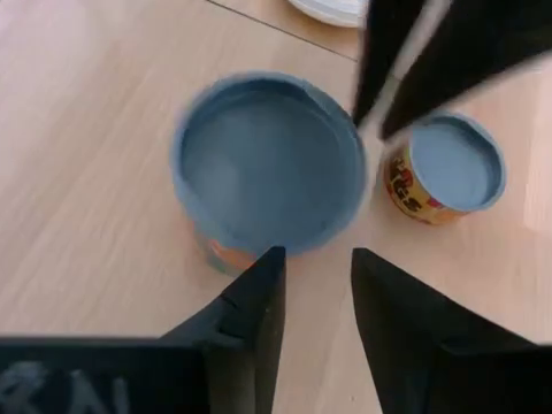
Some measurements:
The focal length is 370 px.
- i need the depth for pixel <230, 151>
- about 0.138 m
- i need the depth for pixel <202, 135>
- about 0.138 m
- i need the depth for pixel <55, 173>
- about 0.163 m
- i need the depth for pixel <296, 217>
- about 0.132 m
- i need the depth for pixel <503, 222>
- about 0.257 m
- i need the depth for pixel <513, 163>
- about 0.276 m
